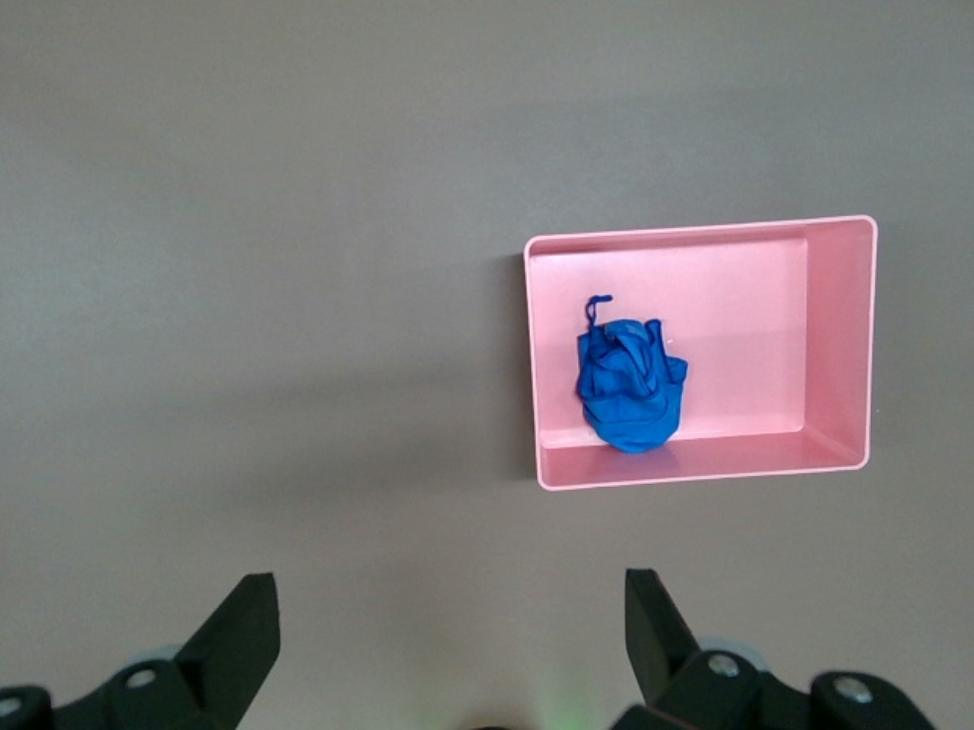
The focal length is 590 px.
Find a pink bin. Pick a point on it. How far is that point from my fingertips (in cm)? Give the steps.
Where the fingertips would meet: at (451, 581), depth ≈ 16.4 cm
Pink bin: at (845, 342), depth ≈ 58.0 cm
Forward = object depth − fingertip depth = 58.0 − 16.4 = 41.6 cm
Right of the fingertips ≈ 36.3 cm
Down from the fingertips ≈ -8.4 cm
Distance = √(forward² + right² + down²) = √(41.6² + 36.3² + (-8.4)²) = 55.8 cm
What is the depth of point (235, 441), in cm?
66.0
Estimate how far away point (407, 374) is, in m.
0.647
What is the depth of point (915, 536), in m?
0.677
